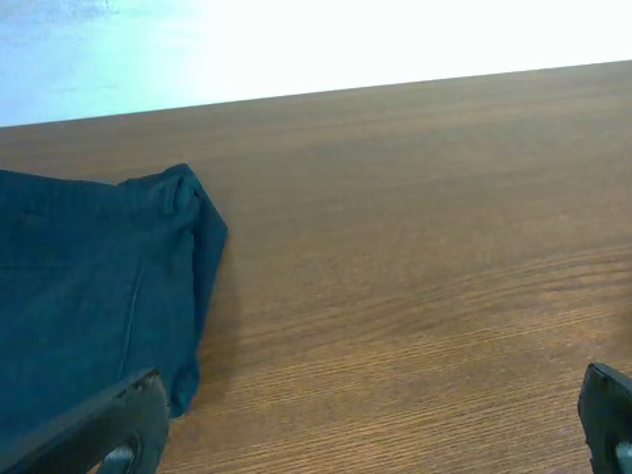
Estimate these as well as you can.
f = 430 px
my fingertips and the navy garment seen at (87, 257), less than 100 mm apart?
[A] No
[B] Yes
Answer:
A
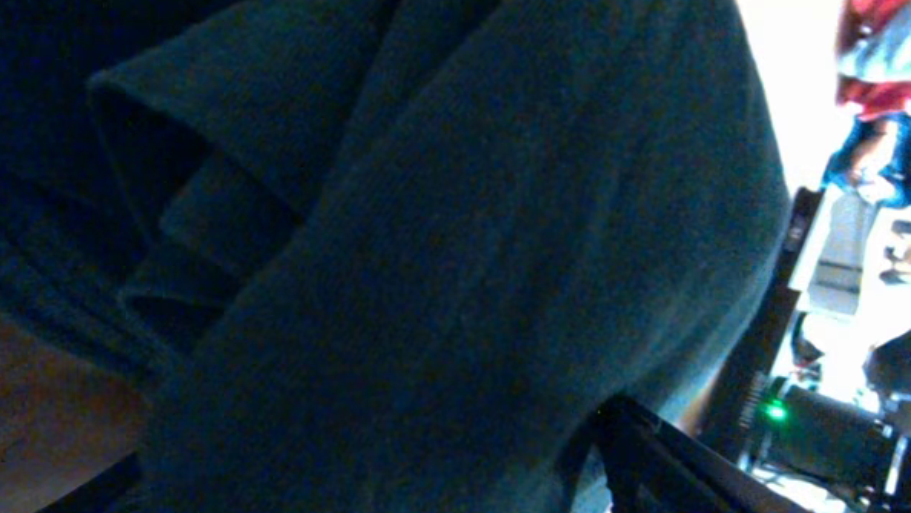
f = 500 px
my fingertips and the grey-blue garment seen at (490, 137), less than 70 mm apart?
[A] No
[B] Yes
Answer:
B
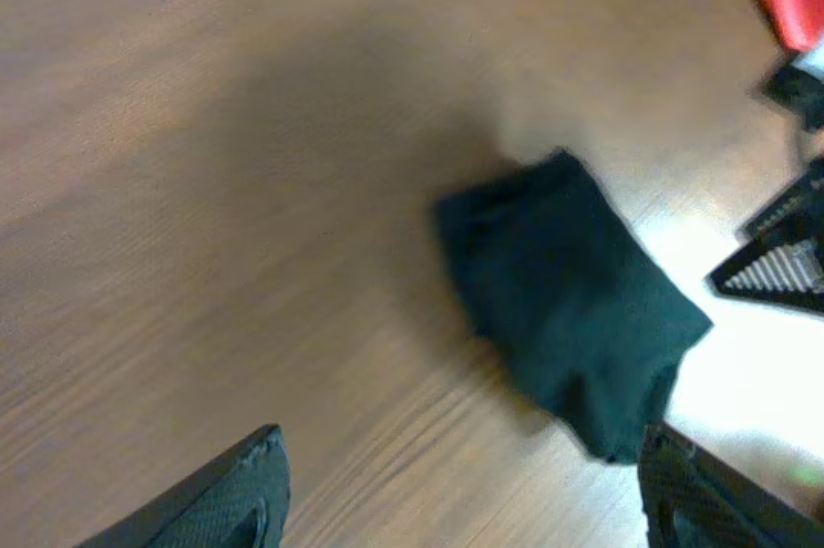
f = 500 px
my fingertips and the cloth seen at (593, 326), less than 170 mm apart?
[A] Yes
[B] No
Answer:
B
